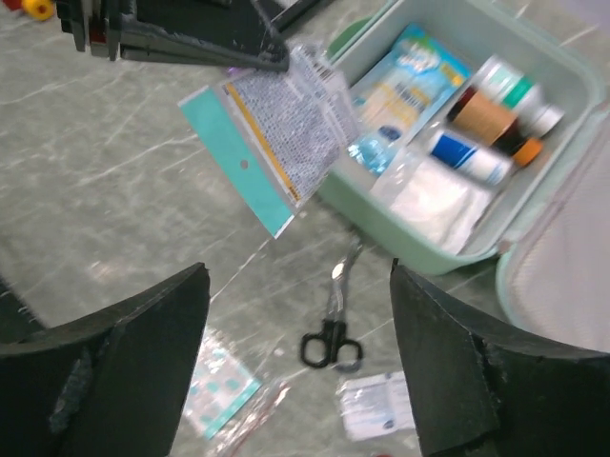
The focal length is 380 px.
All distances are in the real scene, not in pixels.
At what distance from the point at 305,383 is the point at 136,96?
37.1 centimetres

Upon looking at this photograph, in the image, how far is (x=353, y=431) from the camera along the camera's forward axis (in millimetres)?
344

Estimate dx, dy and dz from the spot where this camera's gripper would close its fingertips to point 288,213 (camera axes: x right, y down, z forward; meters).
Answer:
(-0.008, -0.025, 0.054)

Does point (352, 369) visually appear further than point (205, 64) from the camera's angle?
Yes

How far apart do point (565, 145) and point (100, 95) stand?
0.50 meters

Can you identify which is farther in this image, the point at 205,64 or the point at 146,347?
the point at 205,64

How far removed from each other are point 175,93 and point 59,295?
0.25 m

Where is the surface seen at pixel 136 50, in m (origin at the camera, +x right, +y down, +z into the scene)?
(-0.081, -0.081, 0.171)

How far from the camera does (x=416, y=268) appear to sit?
0.38m

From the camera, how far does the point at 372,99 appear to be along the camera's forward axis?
0.42m

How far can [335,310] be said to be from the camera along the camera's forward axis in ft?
1.23

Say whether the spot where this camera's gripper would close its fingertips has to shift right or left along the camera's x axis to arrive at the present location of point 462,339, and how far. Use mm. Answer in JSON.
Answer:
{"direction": "right", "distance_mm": 37}

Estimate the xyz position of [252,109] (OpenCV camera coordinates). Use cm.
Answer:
(-3.0, -5.9, 18.9)

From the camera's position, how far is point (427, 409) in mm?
101

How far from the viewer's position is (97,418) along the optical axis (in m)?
0.07

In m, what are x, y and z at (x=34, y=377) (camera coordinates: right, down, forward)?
(-0.043, 0.023, 0.057)

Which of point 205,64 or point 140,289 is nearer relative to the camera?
point 205,64

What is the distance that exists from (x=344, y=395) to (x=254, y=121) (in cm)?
27.7

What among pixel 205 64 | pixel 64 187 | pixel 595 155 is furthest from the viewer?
pixel 64 187

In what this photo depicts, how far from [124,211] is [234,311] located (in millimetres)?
162

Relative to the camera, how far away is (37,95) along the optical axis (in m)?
0.43

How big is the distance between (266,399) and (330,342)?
0.08m

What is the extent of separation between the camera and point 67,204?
39.9 cm

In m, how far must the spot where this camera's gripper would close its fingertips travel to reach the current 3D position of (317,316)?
0.24

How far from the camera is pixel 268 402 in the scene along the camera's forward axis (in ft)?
1.16

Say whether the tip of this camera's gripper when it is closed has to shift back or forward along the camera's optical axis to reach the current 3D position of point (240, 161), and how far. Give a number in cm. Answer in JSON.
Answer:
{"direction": "forward", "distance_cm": 3.7}

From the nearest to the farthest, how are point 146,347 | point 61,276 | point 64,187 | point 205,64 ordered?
point 146,347
point 205,64
point 61,276
point 64,187
